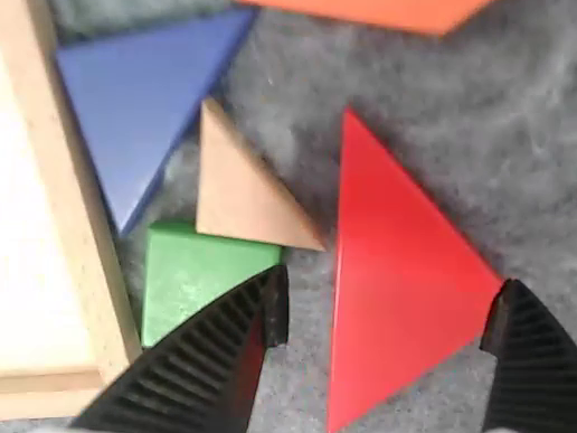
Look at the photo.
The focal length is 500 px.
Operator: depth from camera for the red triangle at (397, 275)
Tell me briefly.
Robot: About 0.135 meters from the camera.
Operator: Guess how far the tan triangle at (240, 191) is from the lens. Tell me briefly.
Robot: Estimated at 0.130 meters.
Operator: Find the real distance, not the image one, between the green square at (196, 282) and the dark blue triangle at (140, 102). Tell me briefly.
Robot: roughly 0.049 meters
